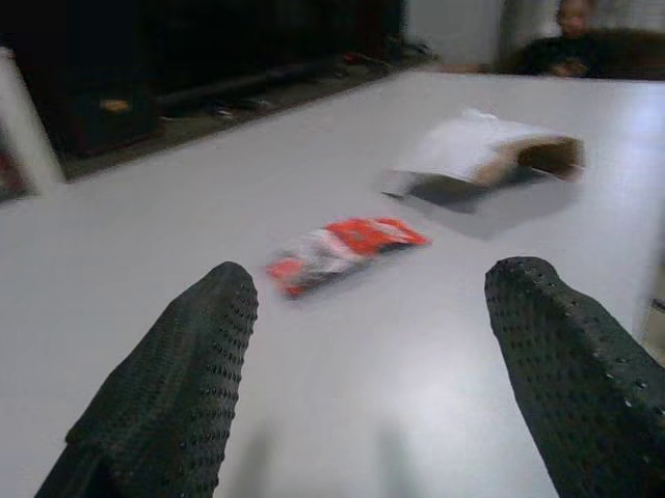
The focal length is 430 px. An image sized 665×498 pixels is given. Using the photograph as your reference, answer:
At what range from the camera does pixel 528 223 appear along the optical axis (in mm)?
421

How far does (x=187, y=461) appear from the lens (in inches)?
2.49

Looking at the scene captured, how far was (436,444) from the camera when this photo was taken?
0.220 m

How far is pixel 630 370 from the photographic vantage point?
61 mm

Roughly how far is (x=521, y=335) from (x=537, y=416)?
0.015 m

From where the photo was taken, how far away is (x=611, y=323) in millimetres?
69

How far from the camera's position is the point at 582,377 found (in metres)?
0.066

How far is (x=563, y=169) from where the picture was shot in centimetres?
50.1

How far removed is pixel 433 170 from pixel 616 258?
187 mm

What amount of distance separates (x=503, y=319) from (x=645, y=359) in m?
0.034

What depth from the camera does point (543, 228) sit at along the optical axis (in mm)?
411

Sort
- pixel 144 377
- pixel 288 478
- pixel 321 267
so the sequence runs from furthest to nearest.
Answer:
pixel 321 267 → pixel 288 478 → pixel 144 377

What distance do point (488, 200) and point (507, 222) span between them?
0.168 feet

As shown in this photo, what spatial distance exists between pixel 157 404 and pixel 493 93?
1015 mm

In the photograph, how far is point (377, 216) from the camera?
1.494ft

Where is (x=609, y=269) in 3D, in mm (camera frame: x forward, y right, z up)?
(347, 224, -16)

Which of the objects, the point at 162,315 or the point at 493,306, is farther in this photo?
the point at 493,306

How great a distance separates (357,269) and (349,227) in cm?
4.7

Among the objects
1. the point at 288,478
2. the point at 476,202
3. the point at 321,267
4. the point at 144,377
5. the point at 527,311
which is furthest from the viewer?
the point at 476,202

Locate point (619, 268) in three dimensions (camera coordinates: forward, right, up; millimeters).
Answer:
(348, 234, -15)

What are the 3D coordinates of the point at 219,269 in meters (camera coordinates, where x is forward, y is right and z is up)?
(0.096, -0.026, -0.004)

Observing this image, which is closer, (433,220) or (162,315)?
(162,315)

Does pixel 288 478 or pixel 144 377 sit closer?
pixel 144 377
